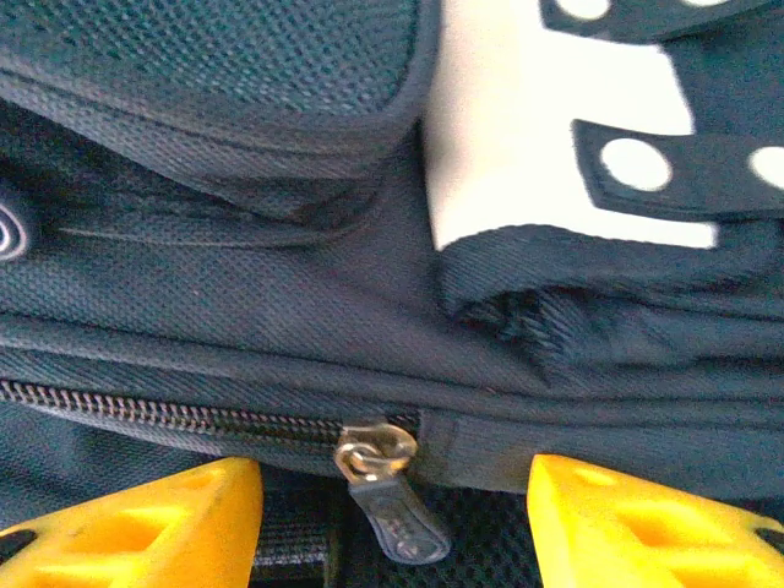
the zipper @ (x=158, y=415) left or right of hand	Left
